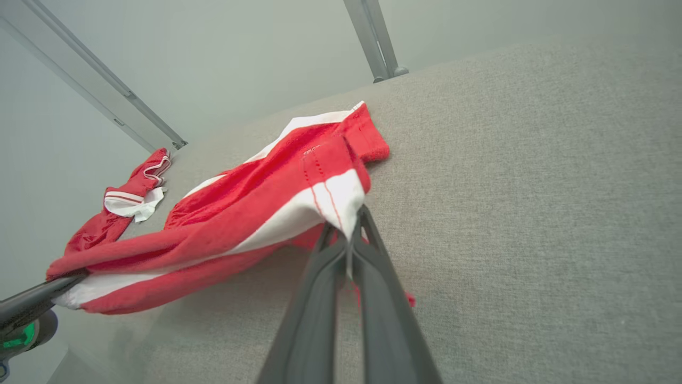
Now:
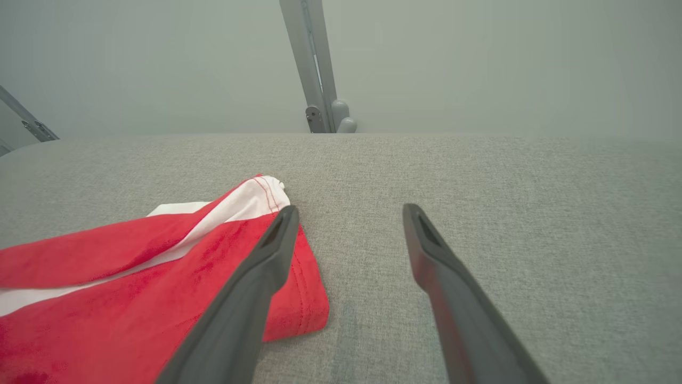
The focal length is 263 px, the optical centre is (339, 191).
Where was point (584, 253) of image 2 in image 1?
[585, 83]
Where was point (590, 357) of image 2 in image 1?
[580, 132]
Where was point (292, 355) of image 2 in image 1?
[380, 170]
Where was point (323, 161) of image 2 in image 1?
[388, 87]
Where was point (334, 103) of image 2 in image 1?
[396, 70]
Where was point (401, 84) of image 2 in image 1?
[452, 36]
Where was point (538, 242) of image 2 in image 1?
[547, 86]
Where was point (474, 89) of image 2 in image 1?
[523, 21]
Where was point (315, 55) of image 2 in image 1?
[374, 32]
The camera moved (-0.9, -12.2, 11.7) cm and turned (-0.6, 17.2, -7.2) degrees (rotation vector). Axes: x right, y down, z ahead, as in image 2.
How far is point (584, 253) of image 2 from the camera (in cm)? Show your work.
Same point in image 1: (585, 83)
Lens distortion: too large to triangulate
Depth ≈ 17.5 cm
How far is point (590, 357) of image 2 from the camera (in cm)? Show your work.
Same point in image 1: (580, 132)
Lens distortion: too large to triangulate
Depth ≈ 13.7 cm
